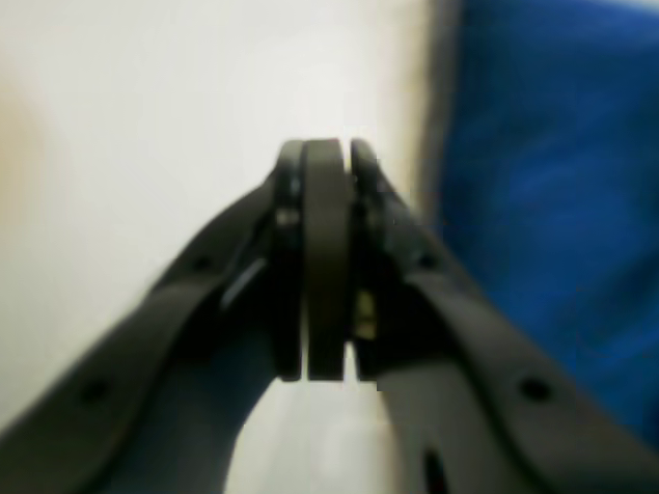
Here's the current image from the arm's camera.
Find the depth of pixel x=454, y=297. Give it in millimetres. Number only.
79
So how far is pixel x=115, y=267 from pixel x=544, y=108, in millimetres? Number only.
148
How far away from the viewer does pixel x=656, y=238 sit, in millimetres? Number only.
202
